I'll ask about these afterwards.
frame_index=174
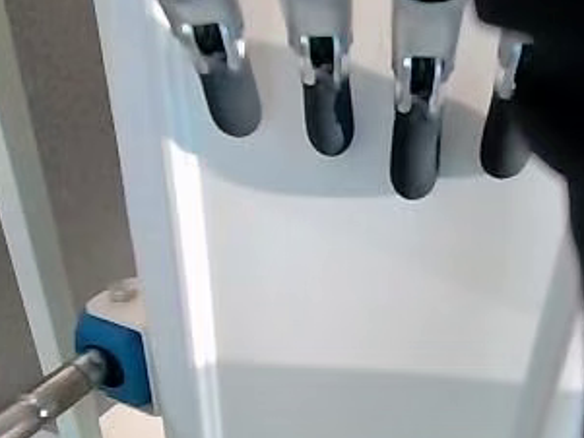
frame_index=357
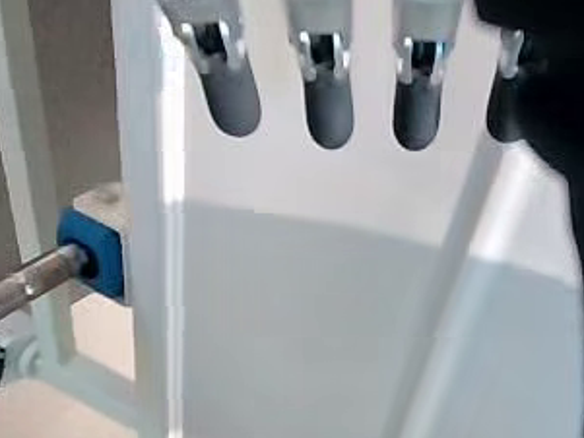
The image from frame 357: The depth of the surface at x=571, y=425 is 8.1 in.
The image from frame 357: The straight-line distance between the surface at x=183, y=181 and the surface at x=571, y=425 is 7.2 in.
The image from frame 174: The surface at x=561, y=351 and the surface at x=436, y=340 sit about 1.5 in from each other.
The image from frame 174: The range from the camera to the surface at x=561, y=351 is 6.4 in.
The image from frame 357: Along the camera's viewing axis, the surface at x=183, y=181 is 10.6 in out.
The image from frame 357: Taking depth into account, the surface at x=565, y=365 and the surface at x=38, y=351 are 25.6 in apart.
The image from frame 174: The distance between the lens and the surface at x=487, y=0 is 2.5 in.
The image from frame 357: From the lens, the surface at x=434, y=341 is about 8.9 in away.
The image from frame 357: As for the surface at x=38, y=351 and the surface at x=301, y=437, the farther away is the surface at x=38, y=351.
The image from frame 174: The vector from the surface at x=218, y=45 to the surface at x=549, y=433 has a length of 5.5 in.
